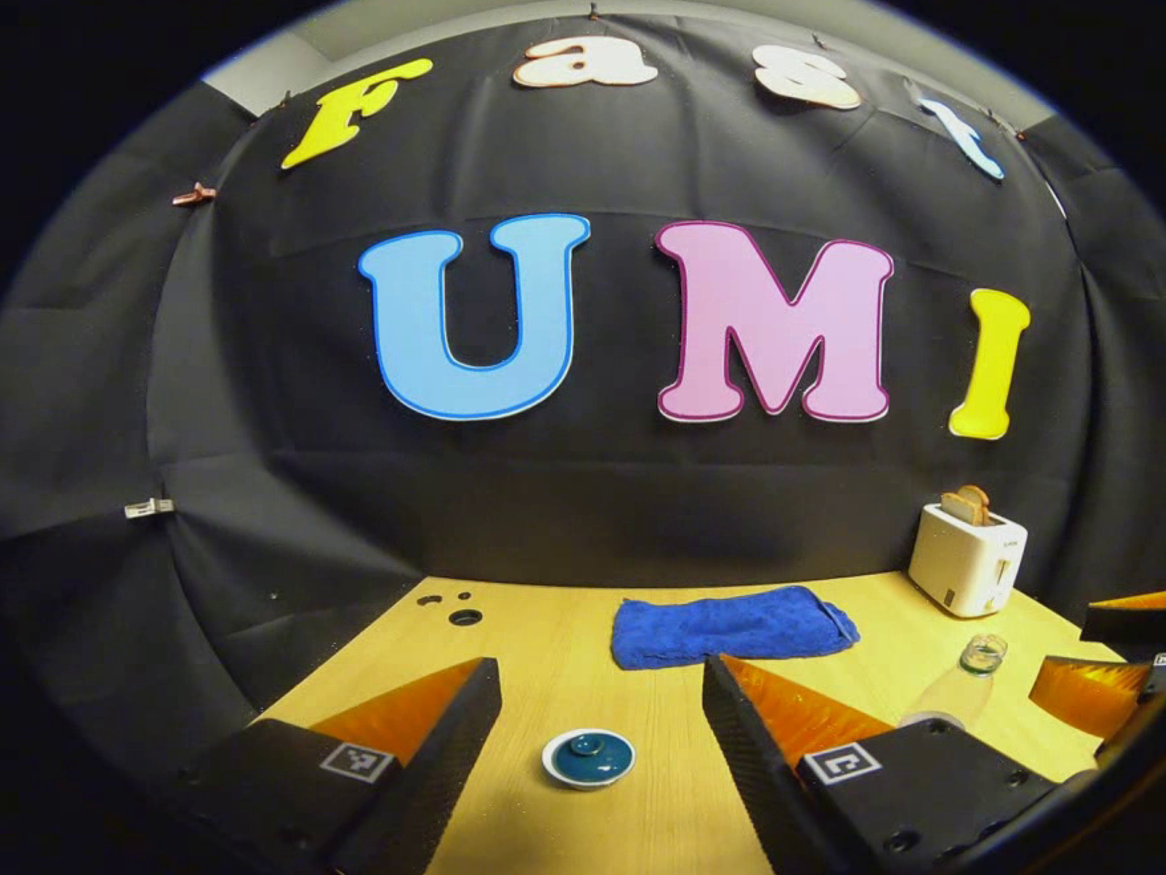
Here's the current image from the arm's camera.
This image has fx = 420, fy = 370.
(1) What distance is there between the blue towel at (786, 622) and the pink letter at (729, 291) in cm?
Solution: About 52.4 cm.
